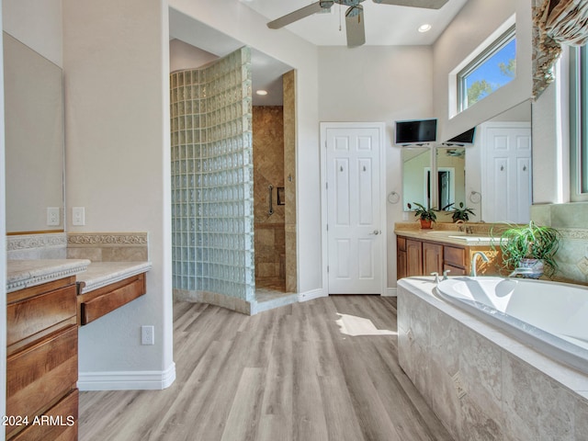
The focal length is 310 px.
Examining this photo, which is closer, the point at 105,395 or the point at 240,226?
the point at 105,395

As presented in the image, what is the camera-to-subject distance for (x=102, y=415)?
5.43ft

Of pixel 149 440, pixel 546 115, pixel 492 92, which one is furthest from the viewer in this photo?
pixel 492 92

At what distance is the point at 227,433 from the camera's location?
1.50 m

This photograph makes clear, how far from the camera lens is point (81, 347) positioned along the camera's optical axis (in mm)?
1926

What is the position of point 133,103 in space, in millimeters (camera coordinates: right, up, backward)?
(-1028, 751, -1956)

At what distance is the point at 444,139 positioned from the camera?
390cm

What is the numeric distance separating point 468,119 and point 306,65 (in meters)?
2.07

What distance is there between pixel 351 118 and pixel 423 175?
4.02 feet

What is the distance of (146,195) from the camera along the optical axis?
6.42ft

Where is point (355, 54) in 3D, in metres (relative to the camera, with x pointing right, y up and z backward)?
(0.83, 2.25, -4.13)

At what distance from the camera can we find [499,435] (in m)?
1.10

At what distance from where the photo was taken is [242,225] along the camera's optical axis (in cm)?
329

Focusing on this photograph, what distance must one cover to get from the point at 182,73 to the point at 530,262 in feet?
13.0

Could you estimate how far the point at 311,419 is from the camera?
1.59m

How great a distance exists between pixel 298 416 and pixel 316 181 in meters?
2.90

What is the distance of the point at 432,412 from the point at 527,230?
4.72 ft

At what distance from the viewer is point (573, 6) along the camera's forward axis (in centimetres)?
167

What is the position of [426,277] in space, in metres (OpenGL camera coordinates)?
(0.96, -0.41, -2.20)

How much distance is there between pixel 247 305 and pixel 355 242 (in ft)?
5.52

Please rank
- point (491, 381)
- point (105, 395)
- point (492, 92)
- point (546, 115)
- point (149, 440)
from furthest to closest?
point (492, 92), point (546, 115), point (105, 395), point (149, 440), point (491, 381)

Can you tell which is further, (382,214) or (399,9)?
(382,214)

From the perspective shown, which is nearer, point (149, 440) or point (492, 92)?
point (149, 440)
